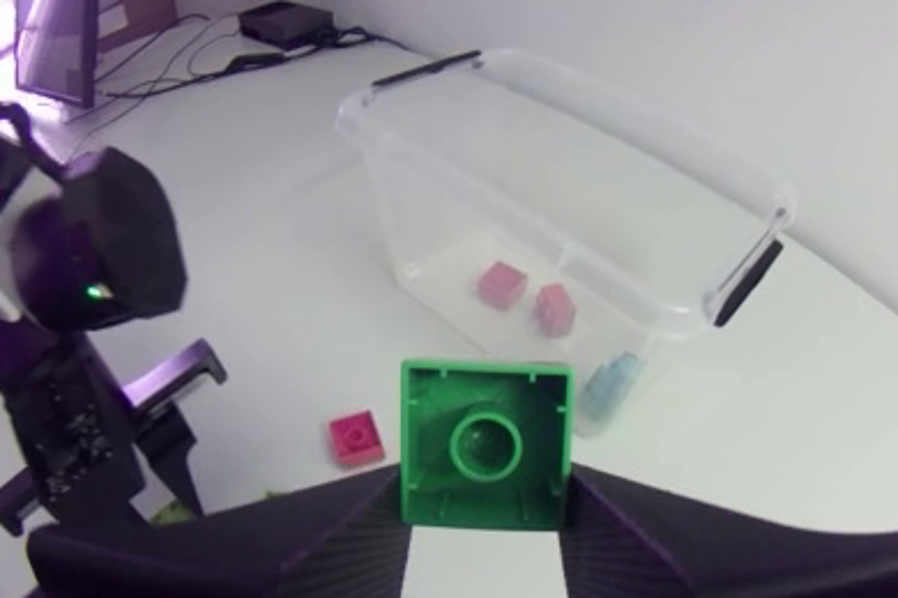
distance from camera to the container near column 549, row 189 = 46.5 cm.
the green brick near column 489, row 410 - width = 3.2 cm.
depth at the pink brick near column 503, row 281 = 32.4 cm.
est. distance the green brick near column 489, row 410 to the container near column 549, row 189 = 40.1 cm.
